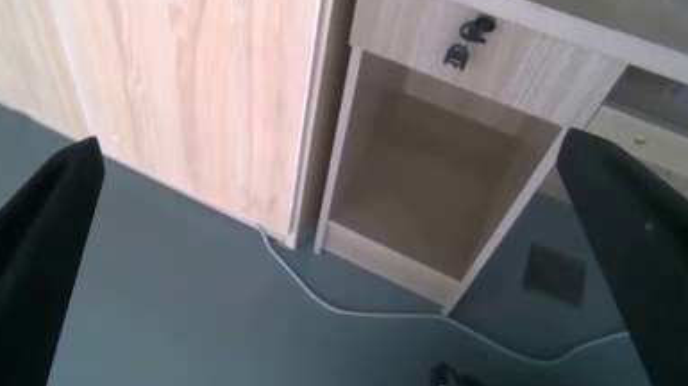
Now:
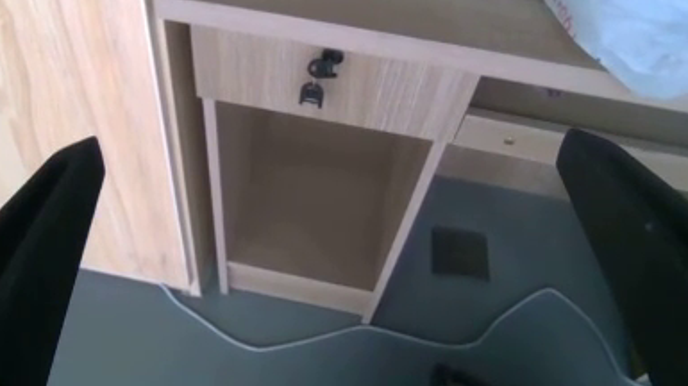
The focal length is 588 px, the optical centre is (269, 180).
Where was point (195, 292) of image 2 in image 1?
[290, 244]
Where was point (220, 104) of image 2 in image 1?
[367, 55]
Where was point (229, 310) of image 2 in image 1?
[318, 268]
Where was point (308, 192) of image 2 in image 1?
[417, 176]
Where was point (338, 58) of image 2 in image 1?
[491, 25]
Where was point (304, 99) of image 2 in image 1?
[449, 59]
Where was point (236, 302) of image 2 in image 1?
[326, 263]
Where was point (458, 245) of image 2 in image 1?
[555, 265]
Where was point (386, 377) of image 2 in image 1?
[455, 369]
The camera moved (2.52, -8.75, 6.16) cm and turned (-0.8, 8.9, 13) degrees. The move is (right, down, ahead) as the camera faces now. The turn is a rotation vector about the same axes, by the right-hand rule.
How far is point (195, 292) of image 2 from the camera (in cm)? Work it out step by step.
Same point in image 1: (290, 244)
Lens distortion: small
Corrected for the turn = (290, 244) rotated by (0.8, -8.9, -13) degrees = (212, 240)
Disparity in y = 240 - 292 = -52 px
Pixels from centre = 240 - 180 = 60 px
Depth = (focal length × move down - pixels from centre × move ahead) / disparity = (588 × (-8.75) - 60 × 6.16) / (-52) = (-5145 - 369.6) / (-52) = -5514.6 / (-52) = 106.1 cm
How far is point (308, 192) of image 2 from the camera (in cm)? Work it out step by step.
Same point in image 1: (417, 176)
Lens distortion: small
Corrected for the turn = (417, 176) rotated by (0.8, -8.9, -13) degrees = (318, 146)
Disparity in y = 146 - 192 = -46 px
Pixels from centre = 146 - 180 = -34 px
Depth = (focal length × move down - pixels from centre × move ahead) / disparity = (588 × (-8.75) - (-34) × 6.16) / (-46) = (-5145 - (-209.44)) / (-46) = -4935.56 / (-46) = 107.3 cm
